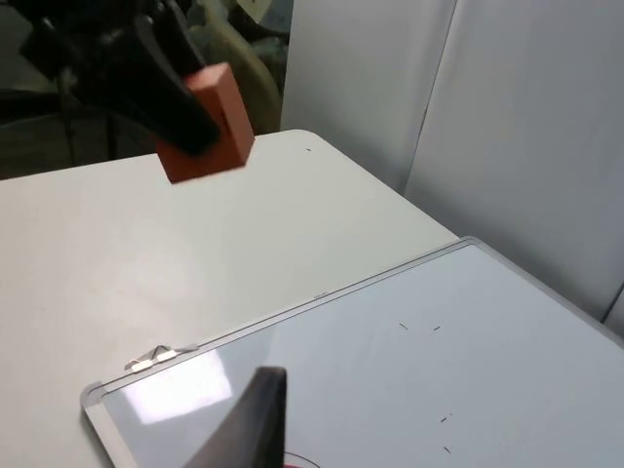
Give the 3D distance separating the point at (508, 392) and the point at (401, 379). Give it in millimeters. Tell me briefly.
Answer:
119 mm or so.
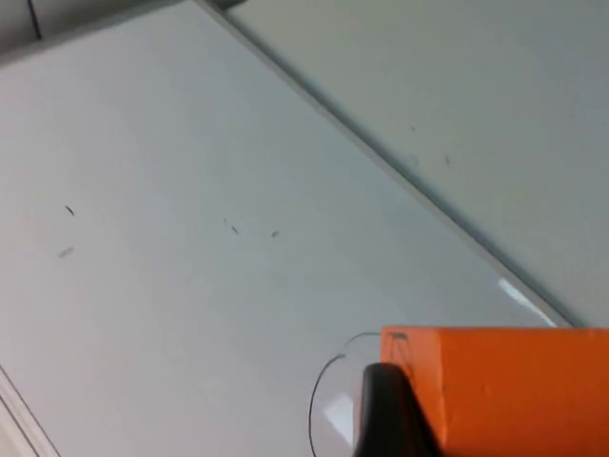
Give the 3D distance separating the point at (497, 118) and the point at (478, 189). Give it in millimeters. Tell me briefly.
Answer:
115 mm or so.
